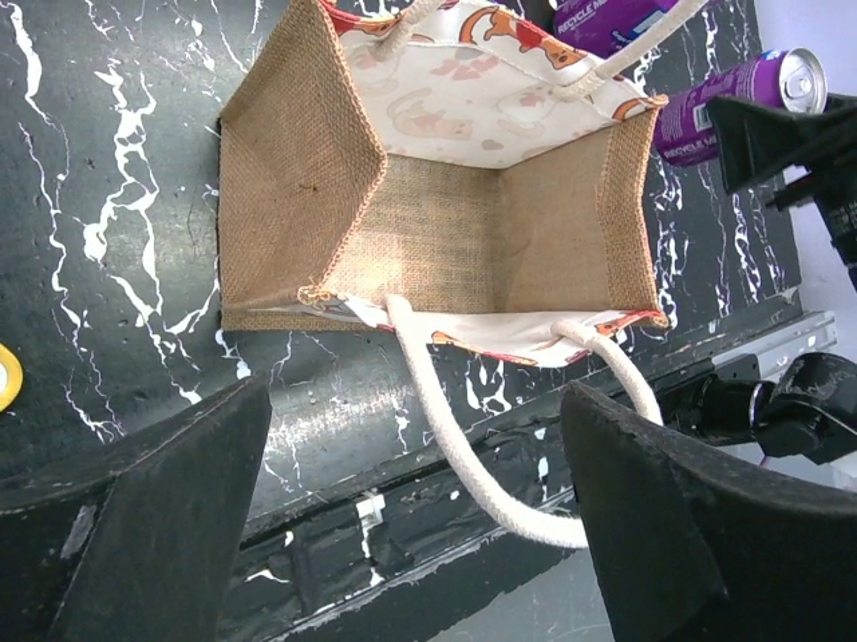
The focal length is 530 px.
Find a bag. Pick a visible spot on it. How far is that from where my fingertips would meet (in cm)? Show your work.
Where the fingertips would meet: pixel (412, 391), depth ≈ 14.9 cm
Bag: pixel (435, 154), depth ≈ 38.0 cm
Ahead = object depth − fingertip depth = 38.0 − 14.9 = 23.1 cm
Right of the fingertips ≈ 1.4 cm
Down from the fingertips ≈ -14.2 cm
Total distance = √(ahead² + right² + down²) = √(23.1² + 1.4² + (-14.2)²) = 27.2 cm
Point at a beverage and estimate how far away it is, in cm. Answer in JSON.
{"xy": [599, 27], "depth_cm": 42.6}
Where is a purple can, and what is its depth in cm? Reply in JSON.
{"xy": [786, 79], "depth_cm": 36.0}
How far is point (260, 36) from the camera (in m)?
0.337
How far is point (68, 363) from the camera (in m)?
0.282
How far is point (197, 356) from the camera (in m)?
0.313
